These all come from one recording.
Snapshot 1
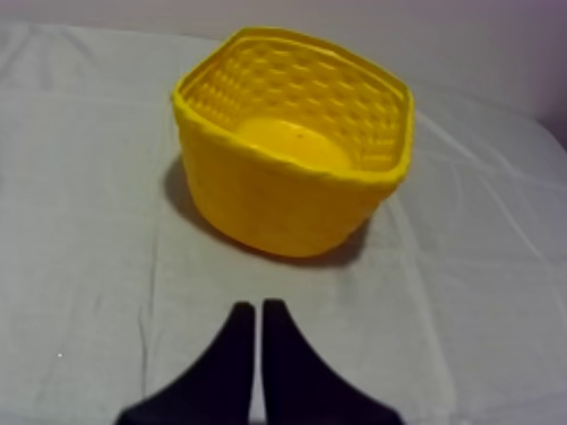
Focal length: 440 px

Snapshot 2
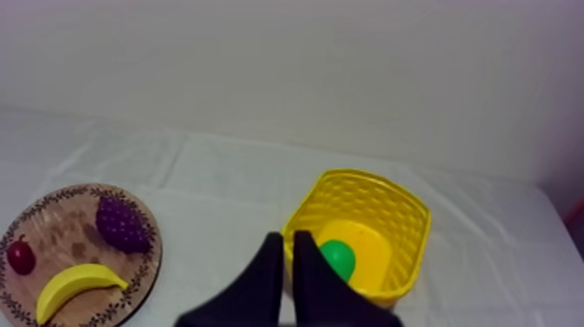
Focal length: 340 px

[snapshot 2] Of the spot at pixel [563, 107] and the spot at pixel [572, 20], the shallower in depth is the spot at pixel [572, 20].
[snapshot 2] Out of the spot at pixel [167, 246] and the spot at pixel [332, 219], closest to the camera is the spot at pixel [167, 246].
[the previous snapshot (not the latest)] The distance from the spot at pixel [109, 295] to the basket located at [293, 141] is 25.8cm.
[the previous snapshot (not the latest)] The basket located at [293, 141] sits 46.3cm from the camera.
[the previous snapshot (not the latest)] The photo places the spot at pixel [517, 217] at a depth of 49.7cm.
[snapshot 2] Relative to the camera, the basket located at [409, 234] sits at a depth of 50.3cm.
